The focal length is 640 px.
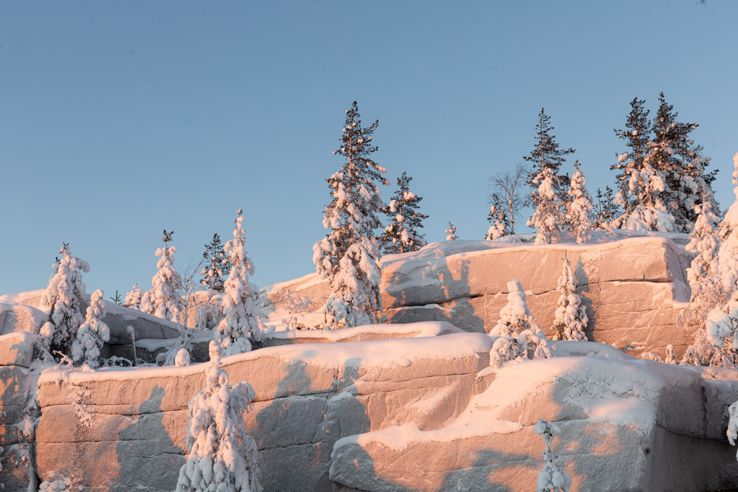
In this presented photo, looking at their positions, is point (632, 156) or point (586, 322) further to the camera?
point (632, 156)

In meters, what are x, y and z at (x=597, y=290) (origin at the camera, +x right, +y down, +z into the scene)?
(10.17, 2.01, 28.39)

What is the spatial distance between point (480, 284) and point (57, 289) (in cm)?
1820

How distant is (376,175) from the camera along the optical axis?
3105cm

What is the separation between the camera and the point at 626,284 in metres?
28.0

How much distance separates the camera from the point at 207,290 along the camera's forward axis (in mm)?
38406

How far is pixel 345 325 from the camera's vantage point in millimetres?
27359

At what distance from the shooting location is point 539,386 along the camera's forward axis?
16.2 m

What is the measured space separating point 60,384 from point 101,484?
3.39m

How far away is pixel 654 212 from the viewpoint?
41.2m

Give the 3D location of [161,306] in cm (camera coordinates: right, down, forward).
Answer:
(-1237, 360, 3797)

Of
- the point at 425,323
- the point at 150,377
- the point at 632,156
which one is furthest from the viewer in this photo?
the point at 632,156

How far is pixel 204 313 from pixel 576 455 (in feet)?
75.8

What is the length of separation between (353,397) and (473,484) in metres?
4.03

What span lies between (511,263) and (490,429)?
1466 centimetres

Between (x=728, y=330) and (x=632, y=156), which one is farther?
(x=632, y=156)

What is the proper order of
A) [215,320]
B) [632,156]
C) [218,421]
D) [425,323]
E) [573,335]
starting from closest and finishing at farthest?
[218,421]
[425,323]
[573,335]
[215,320]
[632,156]

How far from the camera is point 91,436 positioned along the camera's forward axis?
1920 cm

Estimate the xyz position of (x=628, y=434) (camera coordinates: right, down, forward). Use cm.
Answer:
(622, 453, 1527)

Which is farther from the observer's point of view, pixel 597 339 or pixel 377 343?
pixel 597 339

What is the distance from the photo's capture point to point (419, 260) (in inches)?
1249

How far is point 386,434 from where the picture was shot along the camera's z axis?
17.0 meters

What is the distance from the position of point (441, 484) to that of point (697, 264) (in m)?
16.3
